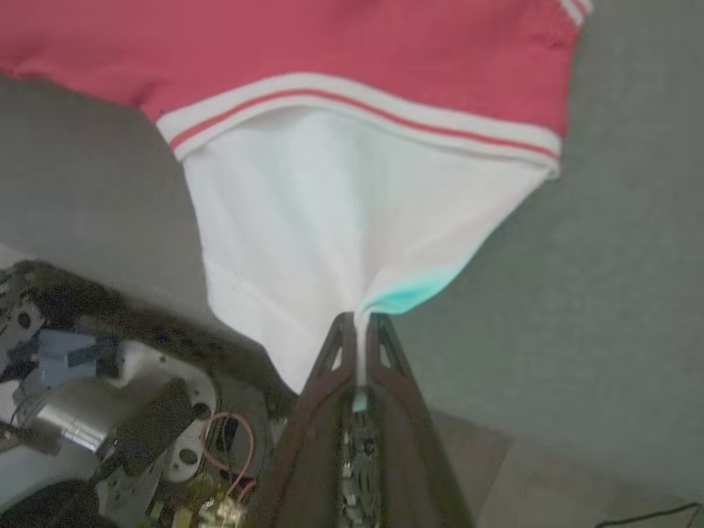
Measure pixel x=547, y=223 to pixel x=345, y=205, straight line.
A: 24.7 cm
B: 11.5 cm
C: 5.3 cm
D: 2.5 cm

B

What's the distance from my viewpoint to pixel x=488, y=322?
A: 36.1 cm
B: 20.3 cm
C: 11.4 cm

B

Depth of pixel x=253, y=132 from the viewer?
A: 9.5 cm
B: 16.0 cm

B

What's the distance between pixel x=488, y=322 and pixel x=472, y=160?
A: 18.2 cm
B: 9.3 cm

B

I need to know: is pixel x=638, y=166 over 40 cm from the camera?
A: Yes
B: No

B

